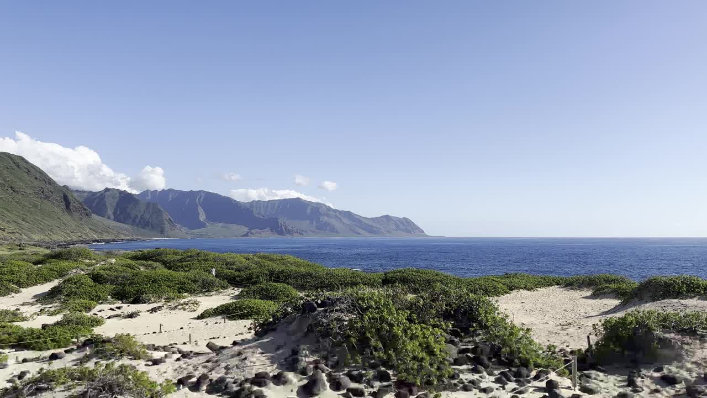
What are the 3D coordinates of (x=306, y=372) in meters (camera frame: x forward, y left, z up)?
(10.24, 1.25, -4.60)

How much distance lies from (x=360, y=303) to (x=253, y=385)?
167 inches

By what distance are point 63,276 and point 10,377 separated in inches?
908

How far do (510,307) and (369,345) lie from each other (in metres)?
17.2

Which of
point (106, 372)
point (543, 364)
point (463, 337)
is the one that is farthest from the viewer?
point (463, 337)

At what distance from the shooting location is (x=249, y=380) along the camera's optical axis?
981cm

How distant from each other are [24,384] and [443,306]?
11856 mm

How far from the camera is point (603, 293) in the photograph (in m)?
28.0

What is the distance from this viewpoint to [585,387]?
376 inches

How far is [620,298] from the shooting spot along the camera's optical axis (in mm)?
25406

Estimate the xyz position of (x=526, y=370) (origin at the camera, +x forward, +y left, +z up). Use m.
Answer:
(10.66, -4.77, -4.73)

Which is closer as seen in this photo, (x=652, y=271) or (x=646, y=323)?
(x=646, y=323)

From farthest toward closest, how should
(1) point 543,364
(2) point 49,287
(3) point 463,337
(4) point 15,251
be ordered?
(4) point 15,251, (2) point 49,287, (3) point 463,337, (1) point 543,364

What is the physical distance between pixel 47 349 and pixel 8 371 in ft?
7.01

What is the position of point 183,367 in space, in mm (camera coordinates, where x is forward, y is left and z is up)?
(11070, 4891, -4827)

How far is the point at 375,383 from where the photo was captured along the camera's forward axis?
9.85 meters

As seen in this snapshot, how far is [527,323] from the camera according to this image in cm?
1845

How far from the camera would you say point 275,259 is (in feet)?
152

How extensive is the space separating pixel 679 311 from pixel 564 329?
509 cm

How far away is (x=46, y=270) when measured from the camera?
2911 centimetres

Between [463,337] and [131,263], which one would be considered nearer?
[463,337]

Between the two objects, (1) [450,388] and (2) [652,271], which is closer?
(1) [450,388]

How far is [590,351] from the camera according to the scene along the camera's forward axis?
39.1 ft
